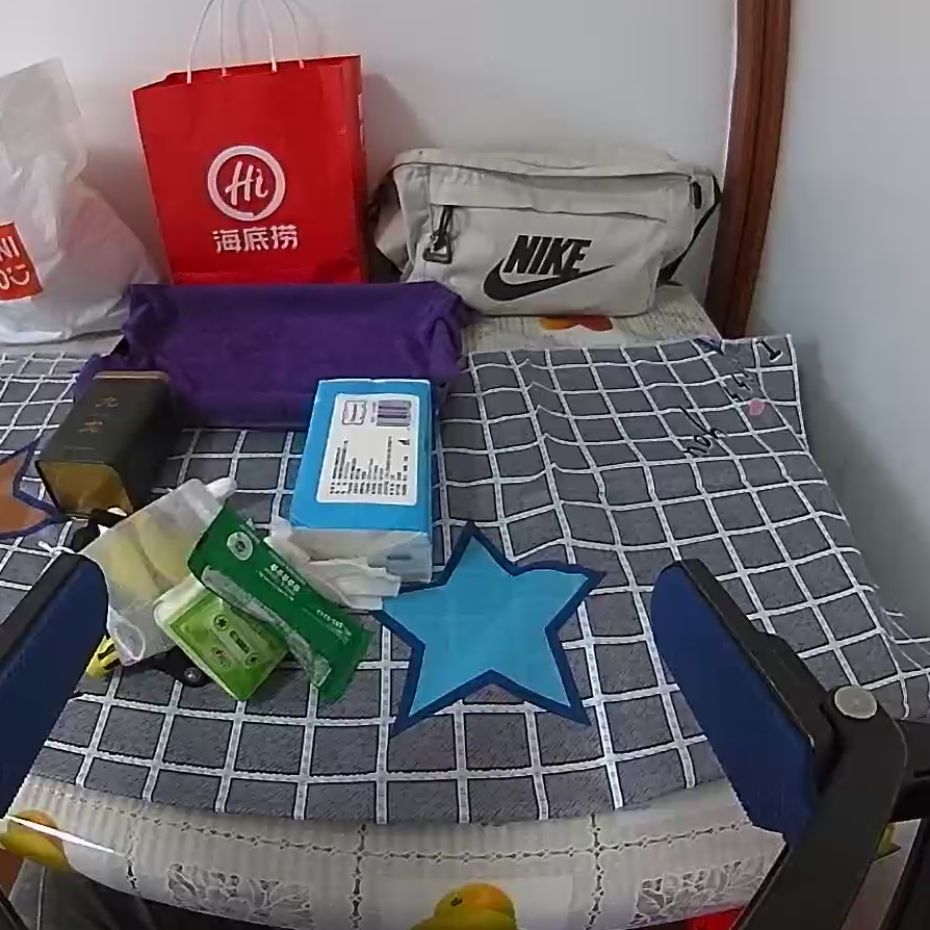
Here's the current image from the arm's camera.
Query: If a robot cleared objects in order of distance from the camera, nearest first, would the grey Nike pouch seen at (525, 233) be cleared before the blue-and-white tissue brick seen at (364, 473)?
Result: no
Query: If a second camera were placed far out along the first camera's view direction, facing back at it, which object would it see as more distant, the blue-and-white tissue brick seen at (364, 473) or the grey Nike pouch seen at (525, 233)?
Result: the blue-and-white tissue brick
Query: From a fixed spot the same distance from both, which of the blue-and-white tissue brick seen at (364, 473) or the grey Nike pouch seen at (525, 233) would need more zoom to fill the frame?
Result: the blue-and-white tissue brick
Query: From the camera's angle, does the blue-and-white tissue brick seen at (364, 473) head right if it's pushed away from the grey Nike pouch seen at (525, 233)?
Result: no
Query: From the viewpoint of someone standing in front of the camera but facing away from the lens, on which side, right or left, does the grey Nike pouch seen at (525, 233) sit relative to the blue-and-white tissue brick seen at (364, 473)?
Result: right
